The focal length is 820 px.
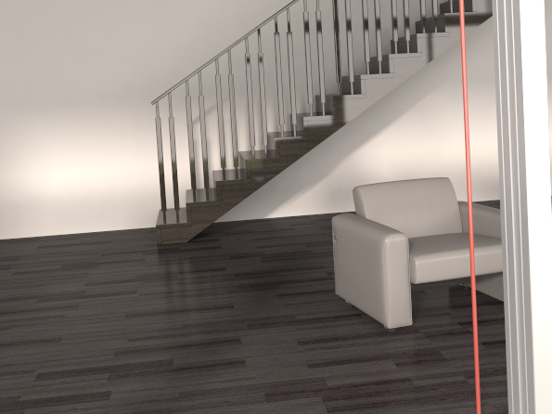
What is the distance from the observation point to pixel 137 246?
7444mm

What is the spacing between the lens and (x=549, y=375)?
5.92 ft

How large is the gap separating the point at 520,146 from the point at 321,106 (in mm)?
6384

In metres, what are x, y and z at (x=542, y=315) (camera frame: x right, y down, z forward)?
(0.58, 0.24, 1.78)

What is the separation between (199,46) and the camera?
8.22 metres

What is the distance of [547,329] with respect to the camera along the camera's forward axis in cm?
179

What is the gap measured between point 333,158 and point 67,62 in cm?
283

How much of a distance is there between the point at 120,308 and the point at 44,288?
977mm

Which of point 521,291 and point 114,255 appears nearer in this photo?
point 521,291

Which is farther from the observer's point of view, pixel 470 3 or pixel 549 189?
pixel 470 3

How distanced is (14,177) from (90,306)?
3215 millimetres

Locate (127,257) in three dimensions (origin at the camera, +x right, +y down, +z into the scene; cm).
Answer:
(-123, 41, 698)

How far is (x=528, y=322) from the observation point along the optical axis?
1803mm

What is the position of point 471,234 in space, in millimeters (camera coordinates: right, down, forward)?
(717, 101, 2994)

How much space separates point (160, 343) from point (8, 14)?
473 centimetres

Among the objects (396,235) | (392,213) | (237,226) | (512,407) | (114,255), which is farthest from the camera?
(237,226)

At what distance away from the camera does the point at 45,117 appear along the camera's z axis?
8.17 metres

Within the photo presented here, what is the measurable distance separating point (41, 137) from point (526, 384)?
277 inches

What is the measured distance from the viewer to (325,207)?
28.2 ft

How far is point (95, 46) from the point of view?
26.6 ft

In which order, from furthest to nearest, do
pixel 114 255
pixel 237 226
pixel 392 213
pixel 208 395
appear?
pixel 237 226, pixel 114 255, pixel 392 213, pixel 208 395

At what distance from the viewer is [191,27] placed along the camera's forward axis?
818cm

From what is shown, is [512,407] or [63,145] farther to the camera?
[63,145]
